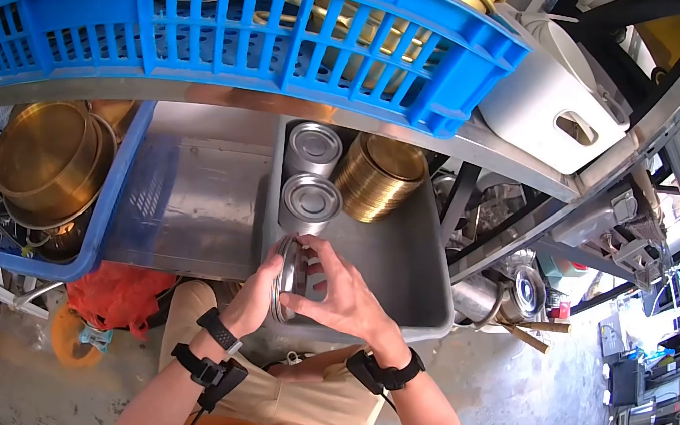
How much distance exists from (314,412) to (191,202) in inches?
20.50

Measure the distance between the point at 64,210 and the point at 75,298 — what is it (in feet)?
1.34

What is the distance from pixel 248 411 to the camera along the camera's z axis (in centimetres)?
47.0

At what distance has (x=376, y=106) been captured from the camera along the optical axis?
0.22 m

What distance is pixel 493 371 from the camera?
4.173 feet

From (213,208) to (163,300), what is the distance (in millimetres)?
391

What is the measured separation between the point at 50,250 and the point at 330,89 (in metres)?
0.56

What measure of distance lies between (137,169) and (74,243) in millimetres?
266

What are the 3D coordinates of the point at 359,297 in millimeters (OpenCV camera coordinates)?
(25, 102, 365)

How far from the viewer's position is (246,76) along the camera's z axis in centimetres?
18.8

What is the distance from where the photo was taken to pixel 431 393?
0.34 m

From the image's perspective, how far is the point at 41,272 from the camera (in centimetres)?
29.0

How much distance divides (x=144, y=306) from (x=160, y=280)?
10.6 cm

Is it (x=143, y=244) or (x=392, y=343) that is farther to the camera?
(x=143, y=244)

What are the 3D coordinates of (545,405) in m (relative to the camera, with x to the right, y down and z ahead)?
(1.327, 1.111, 1.293)

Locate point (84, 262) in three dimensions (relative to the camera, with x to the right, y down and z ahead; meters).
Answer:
(-0.363, 0.063, 0.323)

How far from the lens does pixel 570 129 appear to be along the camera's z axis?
0.983ft

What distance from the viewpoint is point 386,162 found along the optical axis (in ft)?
2.20

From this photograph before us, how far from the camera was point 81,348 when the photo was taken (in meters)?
0.74
